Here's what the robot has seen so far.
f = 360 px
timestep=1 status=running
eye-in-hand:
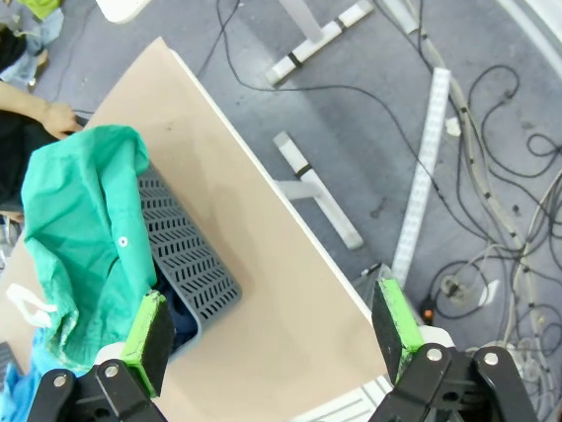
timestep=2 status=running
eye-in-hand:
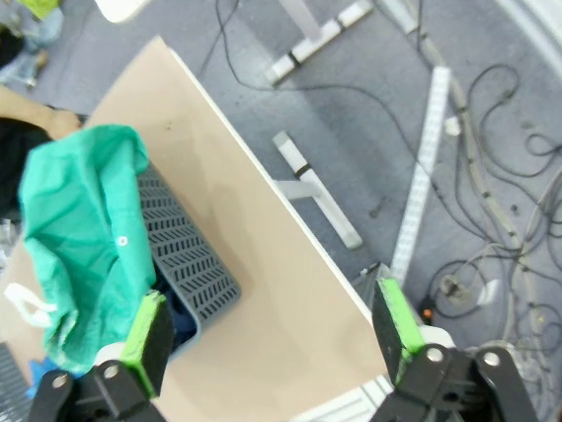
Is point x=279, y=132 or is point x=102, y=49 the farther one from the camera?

Point x=102, y=49 is further.

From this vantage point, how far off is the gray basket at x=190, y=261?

That's 426 mm.

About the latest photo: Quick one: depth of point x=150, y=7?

Depth: 1540 mm.

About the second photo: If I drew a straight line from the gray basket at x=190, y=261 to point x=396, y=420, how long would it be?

~380 mm

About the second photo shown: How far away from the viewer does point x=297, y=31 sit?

1325 mm from the camera.

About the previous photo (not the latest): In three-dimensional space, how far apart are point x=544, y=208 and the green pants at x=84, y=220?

I get 1374 mm.

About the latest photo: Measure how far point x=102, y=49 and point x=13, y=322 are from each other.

Around 1506 mm, point to point.

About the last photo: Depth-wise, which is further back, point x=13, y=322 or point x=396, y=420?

It would be point x=13, y=322.

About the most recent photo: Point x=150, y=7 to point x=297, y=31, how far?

About 813 mm, straight-line.

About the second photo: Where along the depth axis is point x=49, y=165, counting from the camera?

Its depth is about 372 mm.

